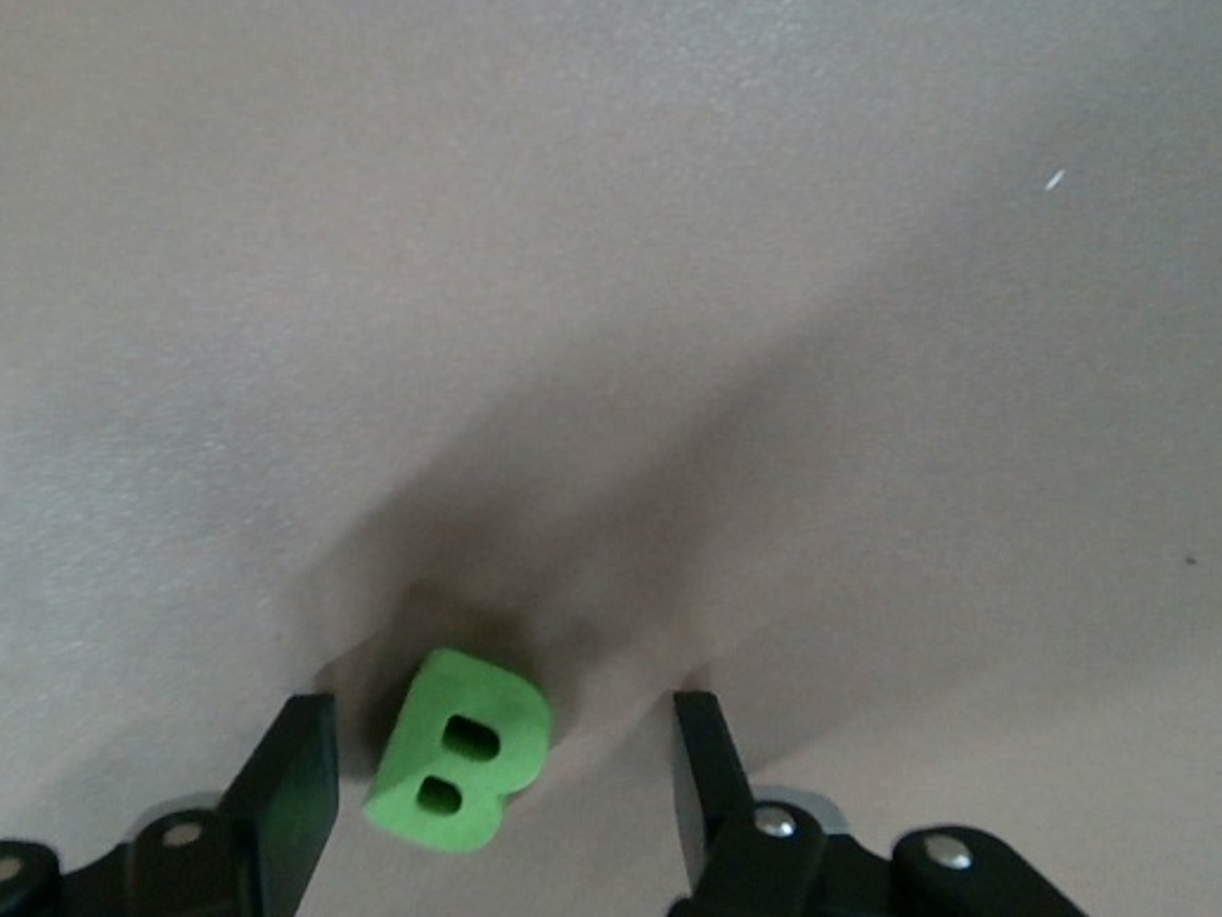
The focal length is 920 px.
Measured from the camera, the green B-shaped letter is 15.2cm away.
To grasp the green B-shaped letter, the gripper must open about 2.4cm.
